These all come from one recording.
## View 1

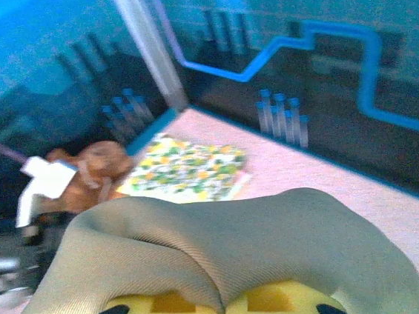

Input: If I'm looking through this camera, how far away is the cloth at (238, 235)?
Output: Roughly 9.0 cm.
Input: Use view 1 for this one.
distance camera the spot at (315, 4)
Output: Around 42.0 cm.
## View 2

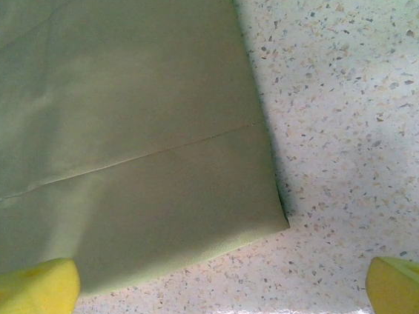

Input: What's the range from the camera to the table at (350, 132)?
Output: That's 15.8 cm.
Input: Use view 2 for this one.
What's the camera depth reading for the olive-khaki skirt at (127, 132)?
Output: Its depth is about 23.8 cm.
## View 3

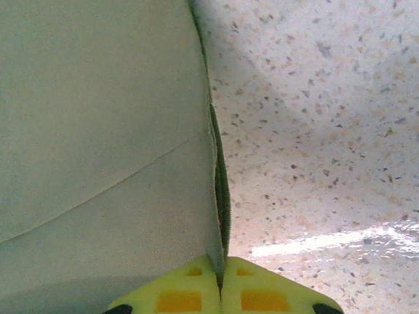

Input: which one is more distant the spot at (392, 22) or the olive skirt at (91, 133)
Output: The more distant is the olive skirt at (91, 133).
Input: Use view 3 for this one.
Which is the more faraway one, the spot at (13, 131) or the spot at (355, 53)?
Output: The spot at (13, 131), by depth.
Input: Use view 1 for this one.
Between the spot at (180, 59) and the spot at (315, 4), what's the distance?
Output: 42.1 cm
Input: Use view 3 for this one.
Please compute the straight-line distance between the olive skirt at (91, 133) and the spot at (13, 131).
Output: The distance is about 6.8 cm.
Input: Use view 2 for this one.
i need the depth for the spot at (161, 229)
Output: Around 22.2 cm.
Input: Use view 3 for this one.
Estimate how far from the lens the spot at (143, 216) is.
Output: About 16.7 cm.
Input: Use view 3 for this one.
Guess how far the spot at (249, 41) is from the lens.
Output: Estimated at 12.6 cm.
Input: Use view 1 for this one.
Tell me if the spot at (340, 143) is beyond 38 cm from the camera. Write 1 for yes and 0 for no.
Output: 1
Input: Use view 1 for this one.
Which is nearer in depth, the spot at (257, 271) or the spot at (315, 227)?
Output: The spot at (257, 271) is in front.
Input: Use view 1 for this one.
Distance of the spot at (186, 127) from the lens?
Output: 82.8 cm, roughly.
